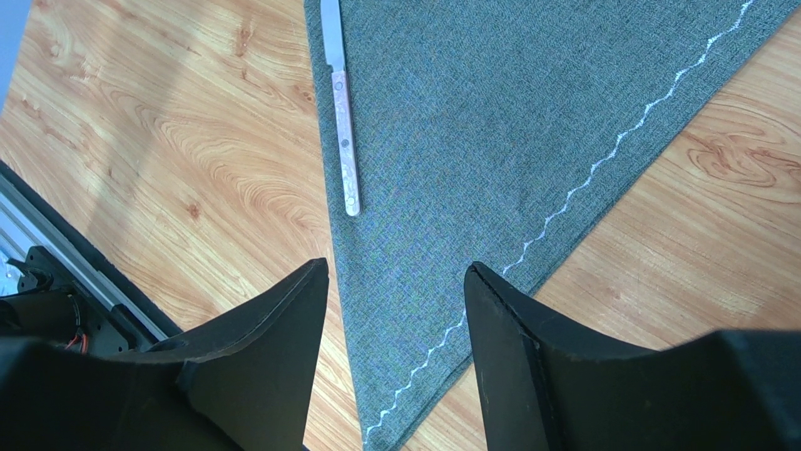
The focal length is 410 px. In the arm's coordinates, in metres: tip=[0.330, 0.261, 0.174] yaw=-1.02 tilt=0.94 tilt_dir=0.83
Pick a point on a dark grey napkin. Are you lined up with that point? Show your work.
Dark grey napkin: at (524, 99)
Spot straight below the gripper: (472, 247)
Error right in the picture ≈ 0.038 m
Error up in the picture ≈ 0.102 m
Picture right, in the arm's axes = (cos(yaw), sin(yaw)) = (cos(-1.02), sin(-1.02)) = (0.523, -0.852)
Picture up, in the arm's axes = (-sin(yaw), cos(yaw)) = (0.852, 0.523)
Move = error right × picture right + error up × picture up = 0.038 × (0.523, -0.852) + 0.102 × (0.852, 0.523) = (0.107, 0.021) m
Target = tip + move = (0.330, 0.261) + (0.107, 0.021) = (0.437, 0.282) m
Distance to move = √(0.107² + 0.021²) = 0.109 m
Lined up (within 0.02 m)? 0.109 ≥ 0.02, so no
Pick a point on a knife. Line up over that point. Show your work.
Knife: at (352, 186)
Spot straight below the gripper: (472, 247)
Error right in the picture ≈ -0.094 m
Error up in the picture ≈ 0.048 m
Picture right, in the arm's axes = (cos(yaw), sin(yaw)) = (cos(-1.02), sin(-1.02)) = (0.523, -0.852)
Picture up, in the arm's axes = (-sin(yaw), cos(yaw)) = (0.852, 0.523)
Move = error right × picture right + error up × picture up = -0.094 × (0.523, -0.852) + 0.048 × (0.852, 0.523) = (-0.008, 0.105) m
Target = tip + move = (0.330, 0.261) + (-0.008, 0.105) = (0.322, 0.366) m
Distance to move = √((-0.008)² + 0.105²) = 0.105 m
Lined up before the move (within 0.02 m)? 0.105 ≥ 0.02, so no
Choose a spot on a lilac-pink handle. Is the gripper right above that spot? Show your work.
Lilac-pink handle: at (338, 77)
Spot straight below the gripper: (472, 247)
Error right in the picture ≈ -0.104 m
Error up in the picture ≈ 0.137 m
Picture right, in the arm's axes = (cos(yaw), sin(yaw)) = (cos(-1.02), sin(-1.02)) = (0.523, -0.852)
Picture up, in the arm's axes = (-sin(yaw), cos(yaw)) = (0.852, 0.523)
Move = error right × picture right + error up × picture up = -0.104 × (0.523, -0.852) + 0.137 × (0.852, 0.523) = (0.062, 0.160) m
Target = tip + move = (0.330, 0.261) + (0.062, 0.160) = (0.392, 0.421) m
Distance to move = √(0.062² + 0.160²) = 0.172 m
Lined up (within 0.02 m)? 0.172 ≥ 0.02, so no
